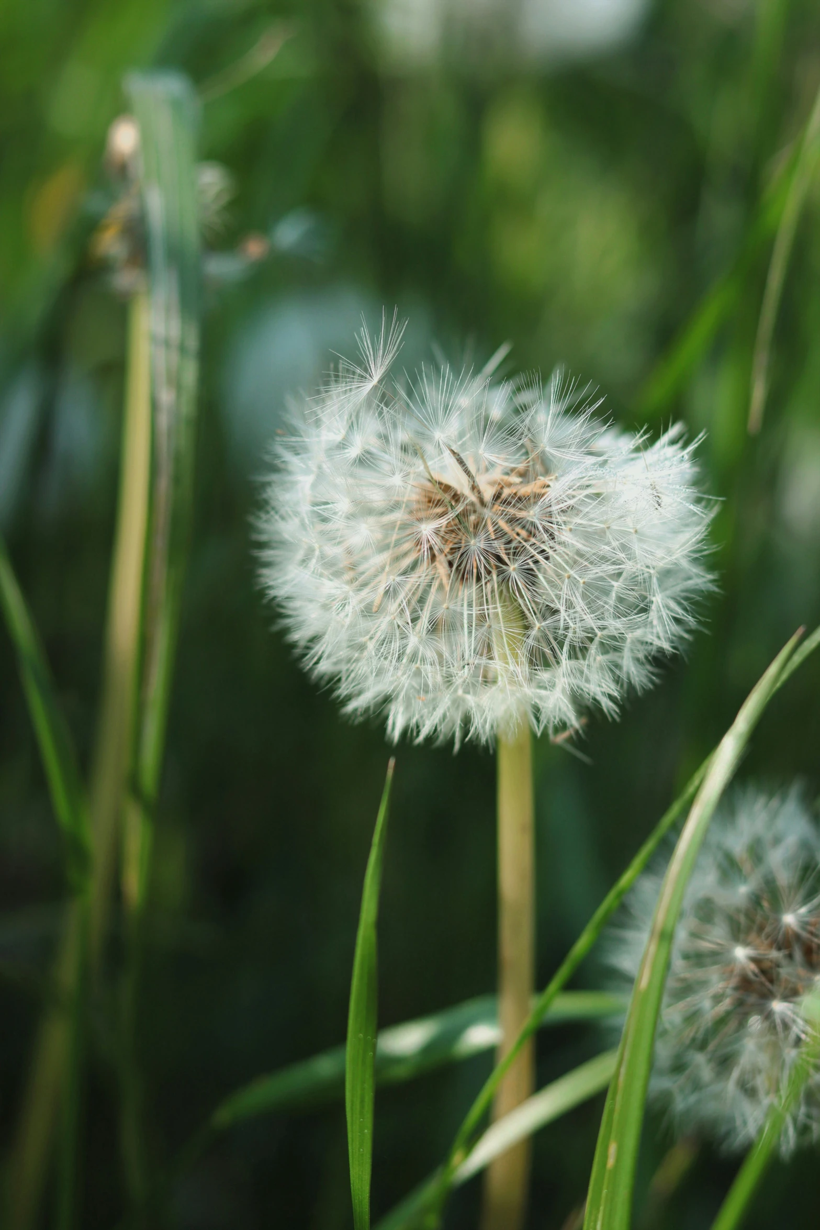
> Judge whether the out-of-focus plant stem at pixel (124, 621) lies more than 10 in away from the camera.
No.
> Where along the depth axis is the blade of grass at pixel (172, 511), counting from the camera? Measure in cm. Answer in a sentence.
From where the picture was taken, the blade of grass at pixel (172, 511) is about 14.6 cm away.
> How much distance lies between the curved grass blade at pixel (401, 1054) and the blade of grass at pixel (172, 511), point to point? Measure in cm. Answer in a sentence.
Taking depth into account, the curved grass blade at pixel (401, 1054) and the blade of grass at pixel (172, 511) are 5.9 cm apart.
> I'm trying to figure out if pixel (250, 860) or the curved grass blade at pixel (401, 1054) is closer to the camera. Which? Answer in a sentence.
Of the two, pixel (250, 860) and the curved grass blade at pixel (401, 1054), the one nearest the camera is the curved grass blade at pixel (401, 1054).
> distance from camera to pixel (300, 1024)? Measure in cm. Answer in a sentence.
Measured from the camera, pixel (300, 1024) is 20.4 cm away.
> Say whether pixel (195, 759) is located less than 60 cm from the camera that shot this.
Yes.
